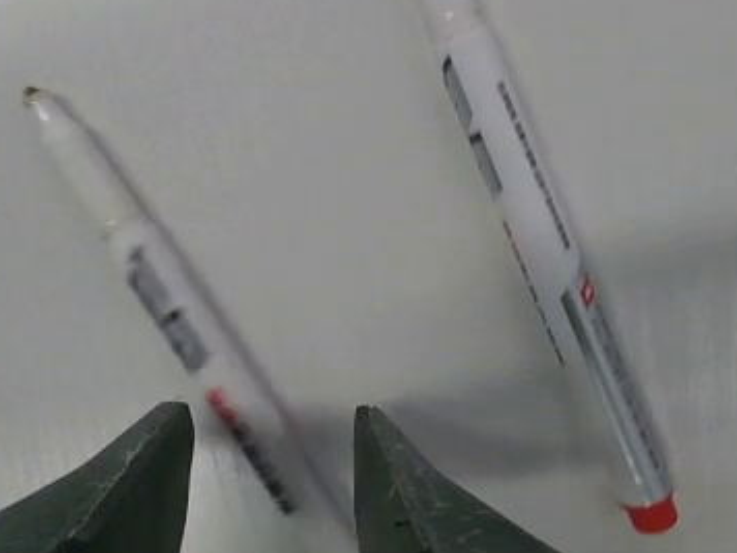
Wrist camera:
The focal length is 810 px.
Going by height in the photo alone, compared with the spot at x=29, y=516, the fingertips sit higher.
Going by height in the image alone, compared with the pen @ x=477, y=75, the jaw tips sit lower.
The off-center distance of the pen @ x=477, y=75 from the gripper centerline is 27mm to the right.
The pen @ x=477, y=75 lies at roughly 132mm from the camera.
